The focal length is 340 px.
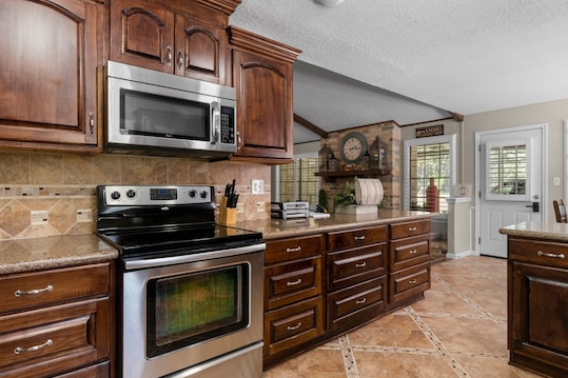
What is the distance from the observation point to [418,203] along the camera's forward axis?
6.16 metres

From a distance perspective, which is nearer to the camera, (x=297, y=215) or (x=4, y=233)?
(x=4, y=233)

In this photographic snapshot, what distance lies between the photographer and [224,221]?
226cm

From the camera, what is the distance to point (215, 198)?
2.33 meters

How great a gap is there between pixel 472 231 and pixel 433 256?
78 centimetres

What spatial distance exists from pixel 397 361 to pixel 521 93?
3986 mm

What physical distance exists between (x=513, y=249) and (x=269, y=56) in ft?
6.53

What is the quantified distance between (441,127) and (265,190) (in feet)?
14.3

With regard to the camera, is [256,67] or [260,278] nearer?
[260,278]

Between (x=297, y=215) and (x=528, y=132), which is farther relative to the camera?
(x=528, y=132)

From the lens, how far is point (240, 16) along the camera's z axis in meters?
2.35

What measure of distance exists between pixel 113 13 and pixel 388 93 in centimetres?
450

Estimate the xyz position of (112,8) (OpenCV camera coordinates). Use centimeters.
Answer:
(-85, -89, 165)

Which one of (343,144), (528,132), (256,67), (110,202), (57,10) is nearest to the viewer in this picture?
(57,10)

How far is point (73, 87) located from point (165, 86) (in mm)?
428

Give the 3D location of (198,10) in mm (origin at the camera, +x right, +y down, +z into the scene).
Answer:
(-495, -1034, 1933)

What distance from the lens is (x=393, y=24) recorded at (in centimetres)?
253

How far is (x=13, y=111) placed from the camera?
4.63 feet

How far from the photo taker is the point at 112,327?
4.57ft

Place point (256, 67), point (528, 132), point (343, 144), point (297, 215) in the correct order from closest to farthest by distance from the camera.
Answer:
point (256, 67), point (297, 215), point (528, 132), point (343, 144)

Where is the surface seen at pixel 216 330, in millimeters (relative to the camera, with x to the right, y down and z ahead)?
(-341, 711, 1673)

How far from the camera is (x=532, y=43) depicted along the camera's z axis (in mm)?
2943

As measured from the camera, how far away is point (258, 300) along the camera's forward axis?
5.97 feet
